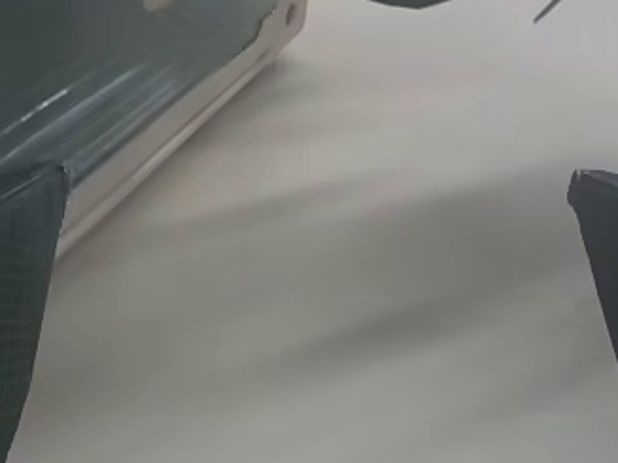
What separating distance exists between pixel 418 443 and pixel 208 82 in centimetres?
18.8

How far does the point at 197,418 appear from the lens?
0.871 ft

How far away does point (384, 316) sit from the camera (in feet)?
1.01

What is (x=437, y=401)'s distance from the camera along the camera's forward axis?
0.28m

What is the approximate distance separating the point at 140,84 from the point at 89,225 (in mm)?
63

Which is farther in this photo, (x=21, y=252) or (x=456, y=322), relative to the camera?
(x=456, y=322)

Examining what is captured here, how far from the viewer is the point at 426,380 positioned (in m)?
0.29

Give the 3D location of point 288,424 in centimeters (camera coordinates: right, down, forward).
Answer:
(-0.8, 6.7, 26.8)

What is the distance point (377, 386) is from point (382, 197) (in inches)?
4.22

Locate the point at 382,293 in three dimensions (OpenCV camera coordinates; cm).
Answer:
(3.0, 2.5, 31.6)

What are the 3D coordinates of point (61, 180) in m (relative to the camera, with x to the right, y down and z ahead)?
(-0.033, -0.007, 0.097)

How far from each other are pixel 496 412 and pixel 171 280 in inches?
5.29

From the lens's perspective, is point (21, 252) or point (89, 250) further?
point (89, 250)

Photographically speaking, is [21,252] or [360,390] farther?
[360,390]

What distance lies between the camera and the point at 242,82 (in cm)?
38.1

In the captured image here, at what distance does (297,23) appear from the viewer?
41.1 centimetres

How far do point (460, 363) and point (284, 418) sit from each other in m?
0.07

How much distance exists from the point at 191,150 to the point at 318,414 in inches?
6.16

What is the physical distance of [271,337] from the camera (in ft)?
0.96

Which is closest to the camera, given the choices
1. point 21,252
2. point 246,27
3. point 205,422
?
point 21,252

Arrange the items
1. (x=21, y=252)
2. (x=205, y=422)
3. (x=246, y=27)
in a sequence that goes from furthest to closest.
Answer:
(x=246, y=27), (x=205, y=422), (x=21, y=252)

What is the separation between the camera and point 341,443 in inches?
10.44

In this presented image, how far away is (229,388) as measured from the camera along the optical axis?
276mm
